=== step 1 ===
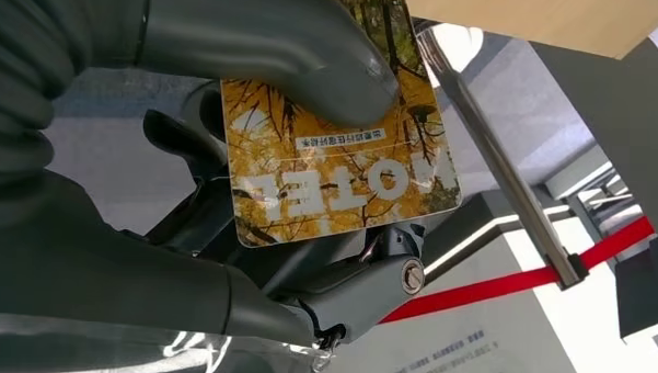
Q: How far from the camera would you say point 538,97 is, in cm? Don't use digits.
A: Two hundred sixteen centimetres.
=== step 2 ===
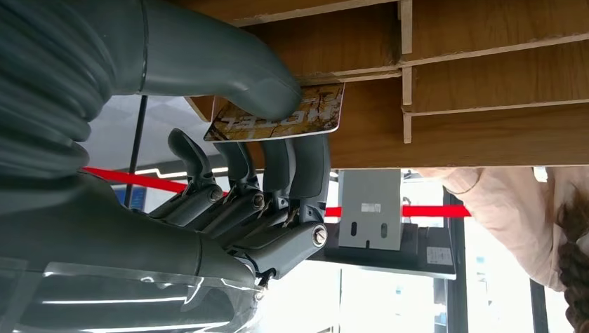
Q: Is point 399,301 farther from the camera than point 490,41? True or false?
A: True.
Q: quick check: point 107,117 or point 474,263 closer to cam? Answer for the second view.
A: Point 107,117.
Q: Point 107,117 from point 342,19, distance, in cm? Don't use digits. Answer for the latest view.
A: Two hundred ninety-nine centimetres.
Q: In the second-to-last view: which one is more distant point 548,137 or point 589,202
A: Point 589,202.
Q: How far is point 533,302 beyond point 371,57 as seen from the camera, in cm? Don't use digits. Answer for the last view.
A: Two hundred forty-eight centimetres.
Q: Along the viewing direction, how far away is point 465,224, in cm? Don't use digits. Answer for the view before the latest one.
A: Three hundred twenty-two centimetres.
